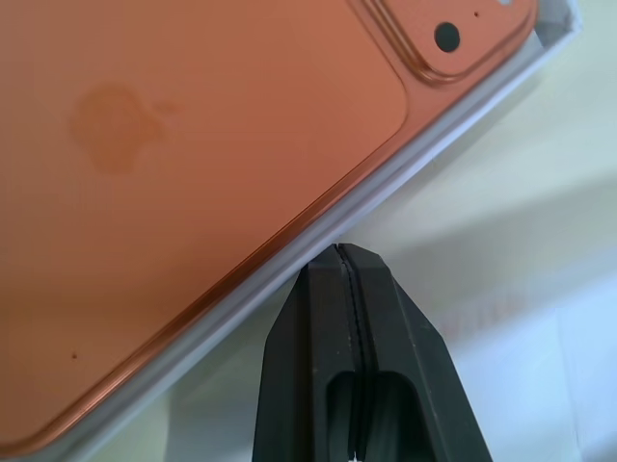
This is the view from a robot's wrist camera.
Comparing point (144, 171) and point (462, 190), the smaller distance from the camera belongs to point (144, 171).
Comparing point (60, 444) and point (410, 245), the smaller distance from the camera belongs to point (60, 444).
Comparing point (187, 197) and point (534, 267), the smaller distance from the camera belongs to point (187, 197).
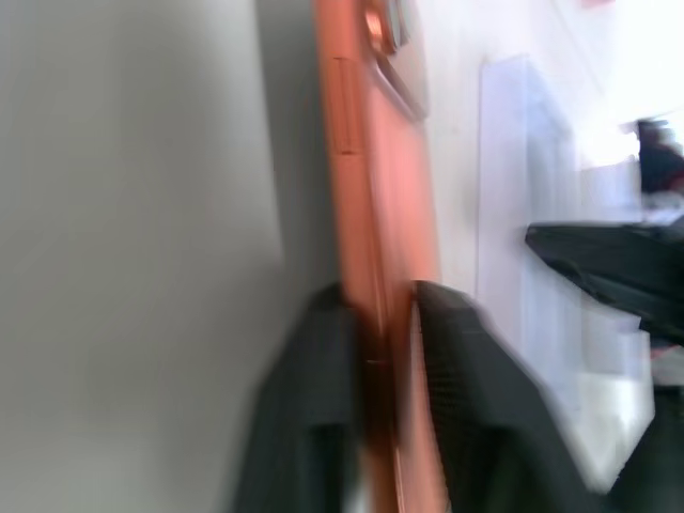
Comparing point (274, 161) and point (123, 100), the smaller distance from the camera belongs to point (123, 100).
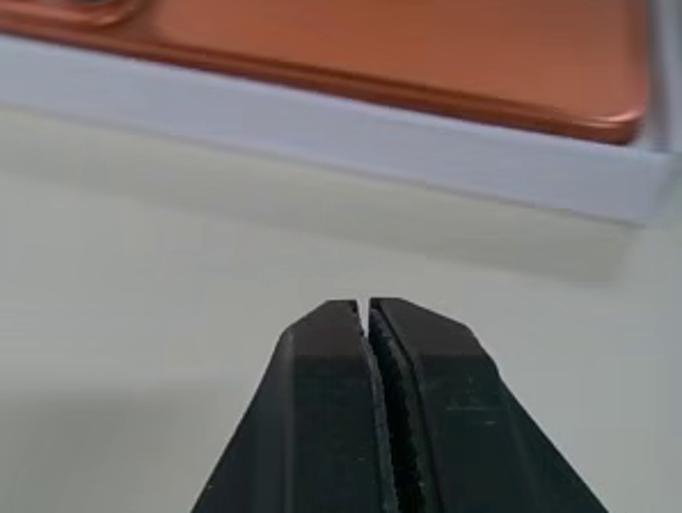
Comparing point (593, 79) and point (472, 440), the smaller distance from the camera belongs to point (472, 440).
